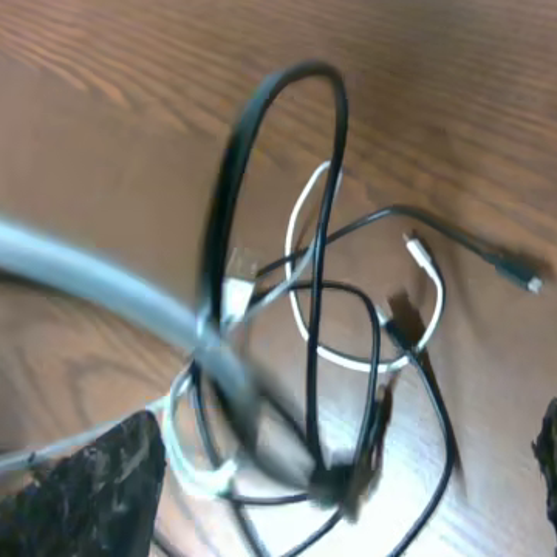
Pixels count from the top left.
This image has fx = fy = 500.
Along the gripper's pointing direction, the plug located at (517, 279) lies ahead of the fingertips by 19.3 cm.
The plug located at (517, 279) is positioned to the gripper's right.
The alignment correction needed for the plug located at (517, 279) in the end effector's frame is 10.2 cm to the right and 5.1 cm down.
